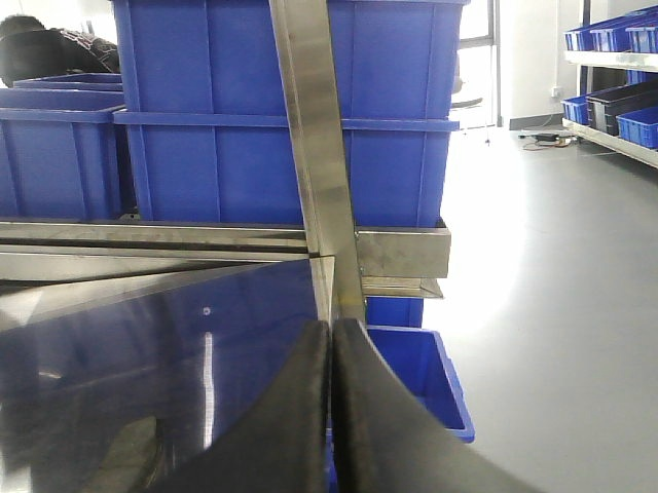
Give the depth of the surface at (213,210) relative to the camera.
30.0 inches
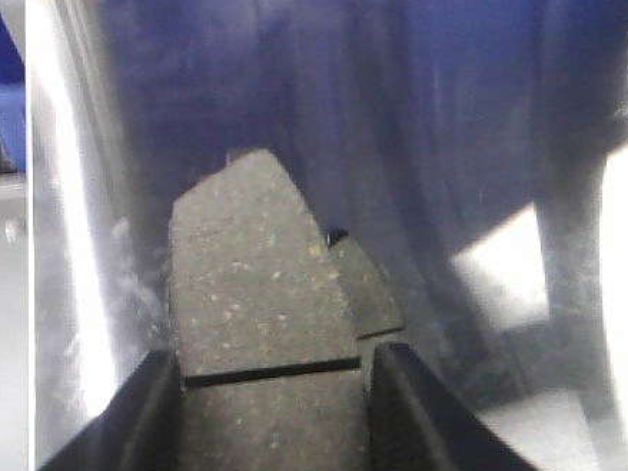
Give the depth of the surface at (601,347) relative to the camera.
12.4 inches
